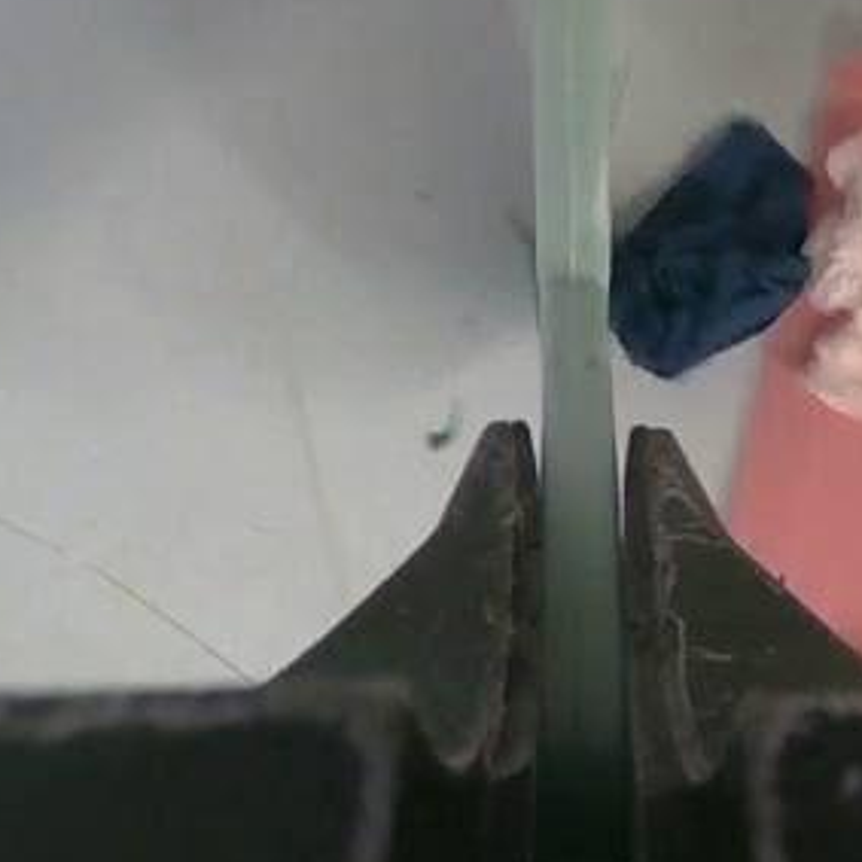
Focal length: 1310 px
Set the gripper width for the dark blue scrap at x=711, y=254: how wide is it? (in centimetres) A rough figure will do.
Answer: Probably around 4 cm.
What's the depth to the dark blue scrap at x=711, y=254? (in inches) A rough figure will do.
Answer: The dark blue scrap at x=711, y=254 sits about 11 in away.
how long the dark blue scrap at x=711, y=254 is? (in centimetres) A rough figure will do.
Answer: 6 cm or so.
